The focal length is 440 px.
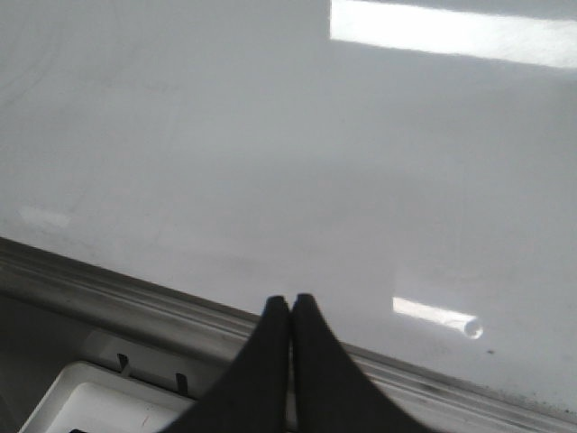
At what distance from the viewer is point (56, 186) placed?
210mm

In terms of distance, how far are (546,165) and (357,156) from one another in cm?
7.9

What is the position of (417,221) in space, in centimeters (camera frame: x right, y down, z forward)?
(5.4, 0.6, 19.1)

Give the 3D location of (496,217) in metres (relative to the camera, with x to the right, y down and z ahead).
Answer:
(0.086, 0.005, 0.187)

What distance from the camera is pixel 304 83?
20.4 cm

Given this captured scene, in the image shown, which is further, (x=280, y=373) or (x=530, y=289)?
(x=530, y=289)

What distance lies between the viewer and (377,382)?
0.185m

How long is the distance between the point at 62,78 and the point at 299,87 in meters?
0.116

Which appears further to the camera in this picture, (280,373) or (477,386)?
(477,386)

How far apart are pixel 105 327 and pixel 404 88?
168 millimetres

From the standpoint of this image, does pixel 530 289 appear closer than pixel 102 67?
Yes

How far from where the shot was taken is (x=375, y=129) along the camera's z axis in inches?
7.77

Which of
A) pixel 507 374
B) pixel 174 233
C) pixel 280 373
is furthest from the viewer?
pixel 174 233

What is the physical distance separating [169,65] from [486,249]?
16.6 centimetres

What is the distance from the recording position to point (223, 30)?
0.693 ft

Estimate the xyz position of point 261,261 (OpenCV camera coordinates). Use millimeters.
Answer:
(-14, 24, 195)

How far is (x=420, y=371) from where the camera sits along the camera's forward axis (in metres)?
0.186

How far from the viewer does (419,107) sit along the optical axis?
0.196 meters

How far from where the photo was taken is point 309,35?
0.675 ft

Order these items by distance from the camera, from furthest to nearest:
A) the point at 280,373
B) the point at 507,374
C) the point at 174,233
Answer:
the point at 174,233 > the point at 507,374 > the point at 280,373

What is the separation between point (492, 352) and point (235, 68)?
16.6 centimetres

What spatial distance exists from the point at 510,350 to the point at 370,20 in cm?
15.4

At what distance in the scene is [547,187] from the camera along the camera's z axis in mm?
186
